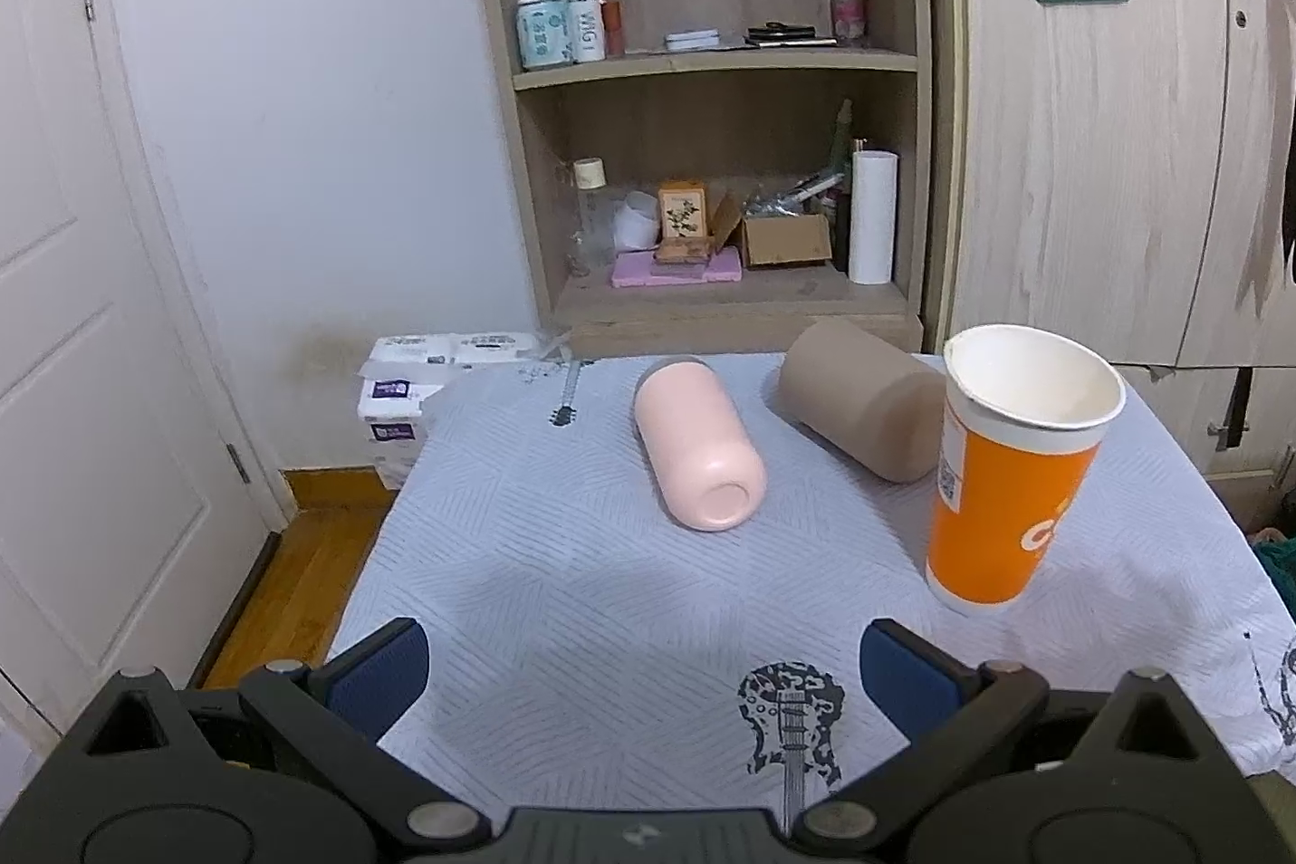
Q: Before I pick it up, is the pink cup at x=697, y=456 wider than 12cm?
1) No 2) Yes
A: 1
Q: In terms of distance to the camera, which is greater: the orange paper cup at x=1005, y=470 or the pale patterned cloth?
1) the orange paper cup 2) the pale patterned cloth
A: 2
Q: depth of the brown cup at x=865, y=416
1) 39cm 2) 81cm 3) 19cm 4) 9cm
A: 1
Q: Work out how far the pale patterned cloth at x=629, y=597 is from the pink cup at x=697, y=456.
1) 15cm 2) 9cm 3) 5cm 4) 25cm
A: 2
